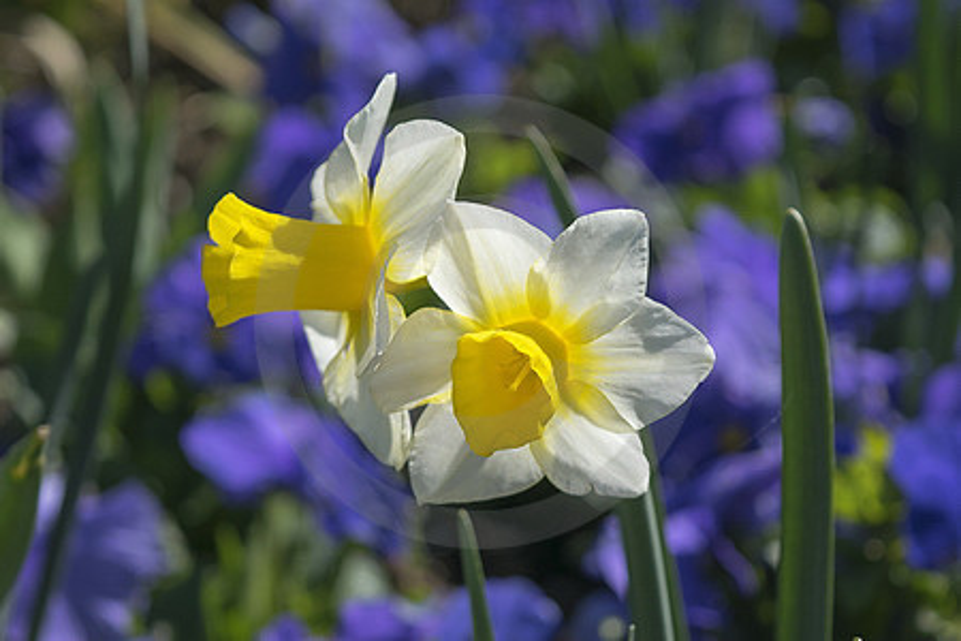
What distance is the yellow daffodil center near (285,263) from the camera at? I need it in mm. Approximately 333 mm.
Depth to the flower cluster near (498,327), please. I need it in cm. Approximately 32.0 cm.
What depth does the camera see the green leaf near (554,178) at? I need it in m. Approximately 0.360 m.
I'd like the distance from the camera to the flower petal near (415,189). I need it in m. Approximately 0.320 m.
